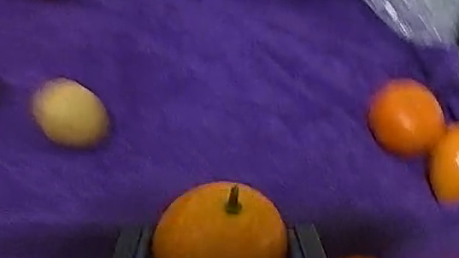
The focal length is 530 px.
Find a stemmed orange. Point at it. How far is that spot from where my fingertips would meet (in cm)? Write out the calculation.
Where the fingertips would meet: at (218, 242), depth ≈ 13.1 cm
Stemmed orange: at (218, 249), depth ≈ 10.6 cm
Forward = object depth − fingertip depth = 10.6 − 13.1 = -2.5 cm
Right of the fingertips ≈ 0.0 cm
Down from the fingertips ≈ -0.5 cm
Distance = √(forward² + right² + down²) = √((-2.5)² + 0.0² + (-0.5)²) = 2.5 cm
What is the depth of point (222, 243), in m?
0.106
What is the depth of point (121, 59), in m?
0.245
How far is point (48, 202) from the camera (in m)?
0.170
